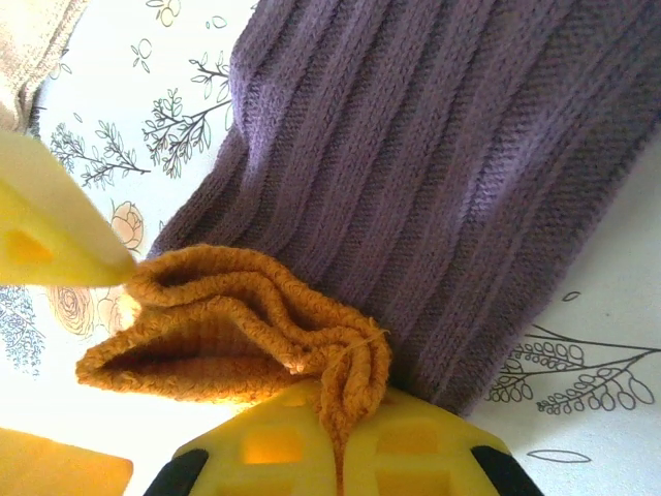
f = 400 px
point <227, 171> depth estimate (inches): 3.8
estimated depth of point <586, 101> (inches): 2.4
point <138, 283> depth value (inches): 3.0
